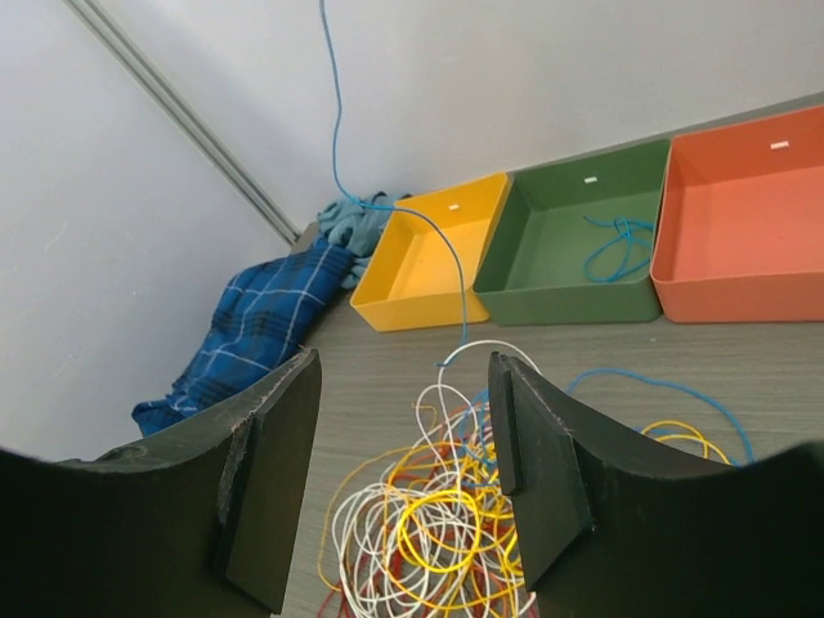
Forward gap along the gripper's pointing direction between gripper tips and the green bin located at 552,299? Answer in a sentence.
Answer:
It's 240 mm.
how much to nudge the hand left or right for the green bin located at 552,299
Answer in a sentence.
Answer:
My estimate is 137 mm right.
